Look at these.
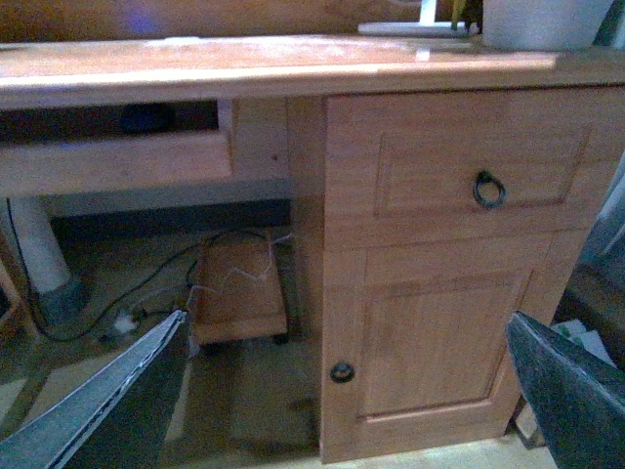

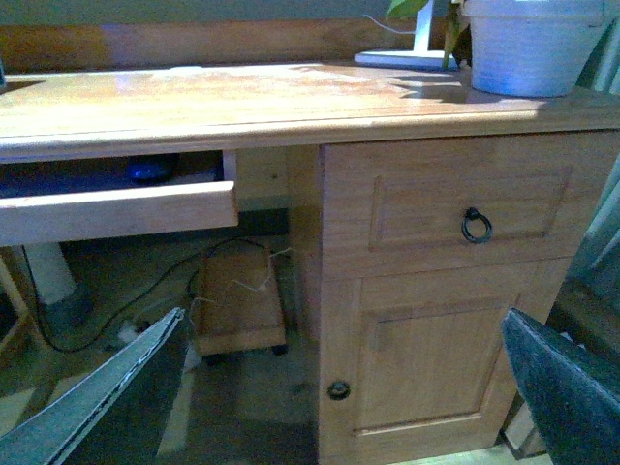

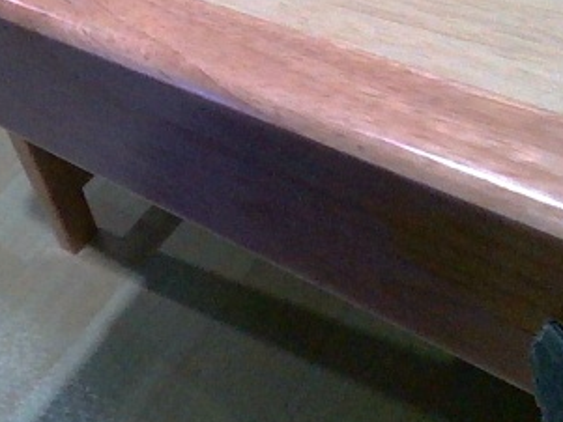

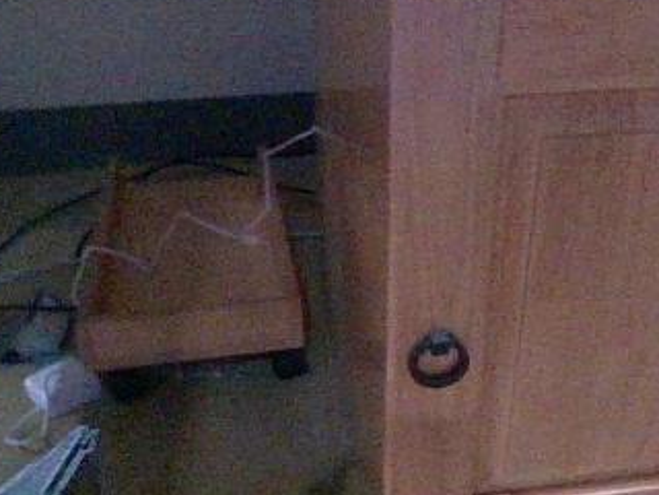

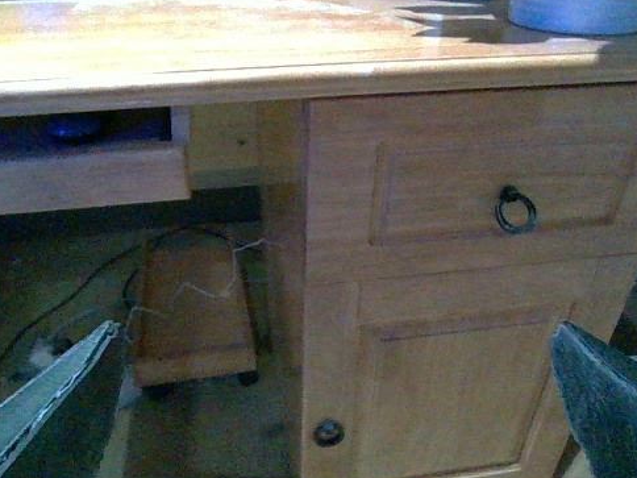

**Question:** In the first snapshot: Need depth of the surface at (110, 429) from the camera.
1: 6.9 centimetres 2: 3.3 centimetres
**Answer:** 1

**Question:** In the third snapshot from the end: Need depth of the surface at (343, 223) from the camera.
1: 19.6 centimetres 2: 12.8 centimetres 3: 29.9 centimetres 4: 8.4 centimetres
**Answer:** 2

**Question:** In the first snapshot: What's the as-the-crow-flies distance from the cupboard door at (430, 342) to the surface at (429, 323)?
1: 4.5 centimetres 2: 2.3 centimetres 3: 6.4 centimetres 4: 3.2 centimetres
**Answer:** 1

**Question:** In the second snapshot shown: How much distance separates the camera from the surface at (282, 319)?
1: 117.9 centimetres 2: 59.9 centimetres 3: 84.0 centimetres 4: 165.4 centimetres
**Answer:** 1

